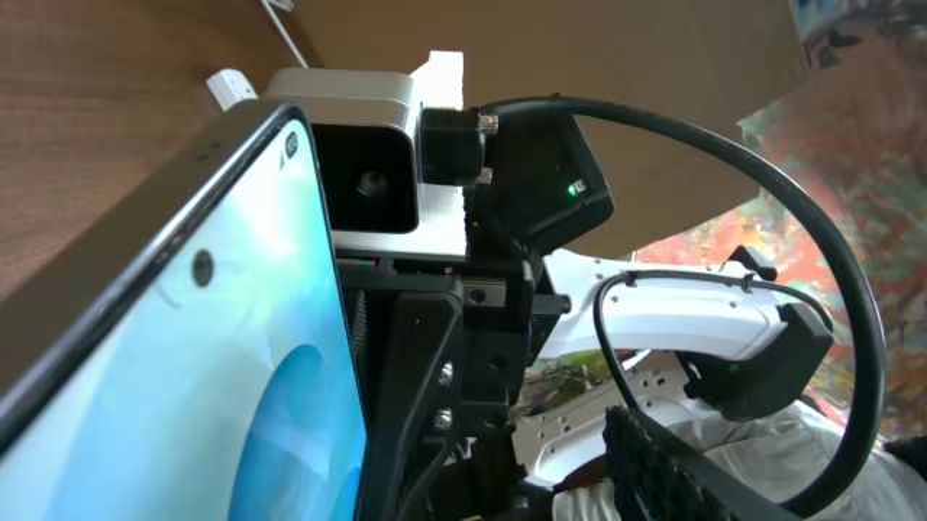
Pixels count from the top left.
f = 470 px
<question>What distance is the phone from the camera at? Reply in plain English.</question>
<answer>Looks like 4.7 cm.</answer>
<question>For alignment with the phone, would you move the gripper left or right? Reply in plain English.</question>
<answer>Going by the photo, left.</answer>
